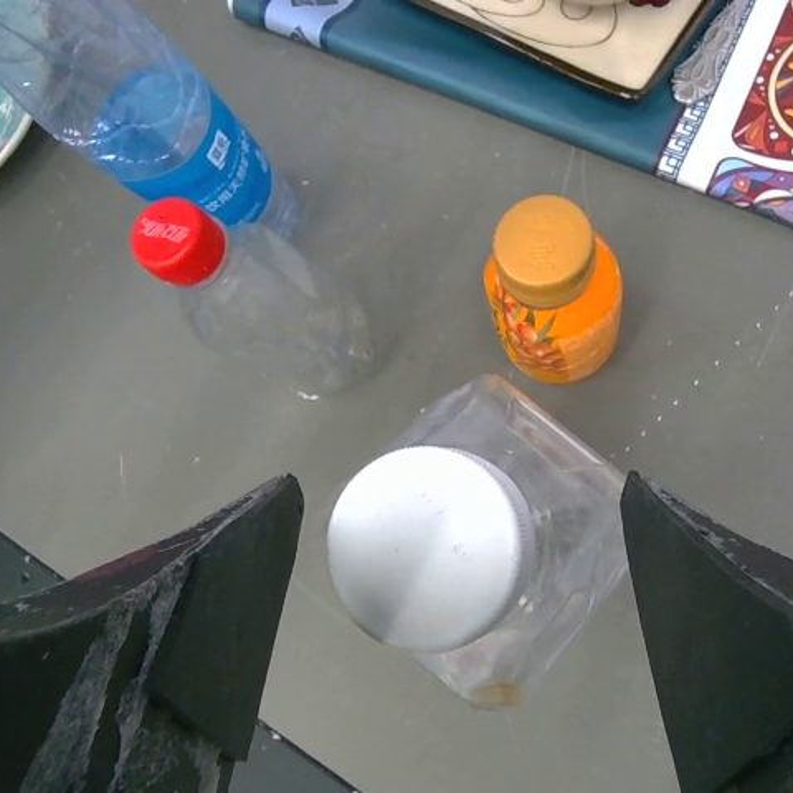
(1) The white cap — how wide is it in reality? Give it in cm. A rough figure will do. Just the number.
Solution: 4
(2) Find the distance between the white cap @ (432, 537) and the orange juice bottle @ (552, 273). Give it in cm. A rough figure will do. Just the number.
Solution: 15
